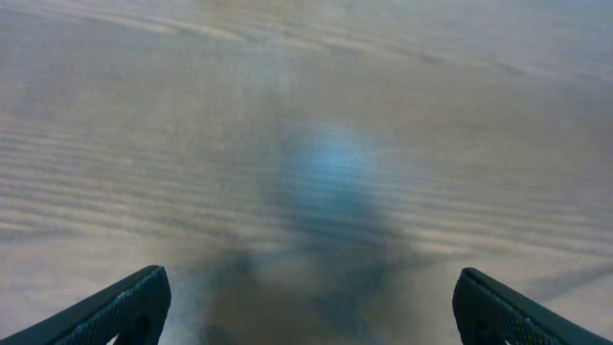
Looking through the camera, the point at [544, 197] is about 23.0 cm away.
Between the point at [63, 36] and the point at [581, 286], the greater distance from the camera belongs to the point at [63, 36].
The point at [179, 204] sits 19.4 cm from the camera.
